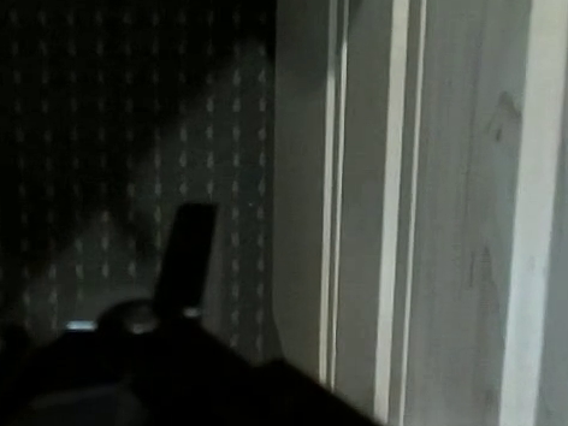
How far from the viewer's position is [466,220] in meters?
0.275

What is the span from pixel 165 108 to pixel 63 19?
0.125 metres

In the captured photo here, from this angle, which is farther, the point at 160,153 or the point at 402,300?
the point at 160,153

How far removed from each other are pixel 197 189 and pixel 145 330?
0.760 m

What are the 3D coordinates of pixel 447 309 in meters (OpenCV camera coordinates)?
(0.055, 0.032, 0.297)

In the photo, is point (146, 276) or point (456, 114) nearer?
point (456, 114)

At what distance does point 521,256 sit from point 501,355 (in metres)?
0.032

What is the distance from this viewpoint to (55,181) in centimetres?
85.4

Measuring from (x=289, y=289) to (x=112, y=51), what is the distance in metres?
0.287

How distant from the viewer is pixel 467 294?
10.80 inches

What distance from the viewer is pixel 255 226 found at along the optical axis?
88.8 centimetres

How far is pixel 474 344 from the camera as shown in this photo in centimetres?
27.1

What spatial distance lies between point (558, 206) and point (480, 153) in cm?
4.8

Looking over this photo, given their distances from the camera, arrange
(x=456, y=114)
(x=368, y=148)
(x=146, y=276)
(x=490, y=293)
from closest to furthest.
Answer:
(x=490, y=293) < (x=456, y=114) < (x=368, y=148) < (x=146, y=276)

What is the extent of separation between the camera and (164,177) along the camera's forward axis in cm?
86.4

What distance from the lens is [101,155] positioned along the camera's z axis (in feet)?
2.792

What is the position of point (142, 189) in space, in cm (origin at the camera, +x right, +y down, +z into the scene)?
(-13.7, -2.4, 86.5)

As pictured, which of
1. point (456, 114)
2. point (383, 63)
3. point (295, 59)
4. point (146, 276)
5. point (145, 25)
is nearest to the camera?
point (456, 114)

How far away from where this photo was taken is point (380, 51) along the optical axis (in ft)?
1.272

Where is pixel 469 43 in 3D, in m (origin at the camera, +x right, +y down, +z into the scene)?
(0.057, -0.051, 0.264)

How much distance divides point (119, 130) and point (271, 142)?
5.75 inches

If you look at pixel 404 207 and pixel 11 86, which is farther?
pixel 11 86

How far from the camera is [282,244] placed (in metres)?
0.757
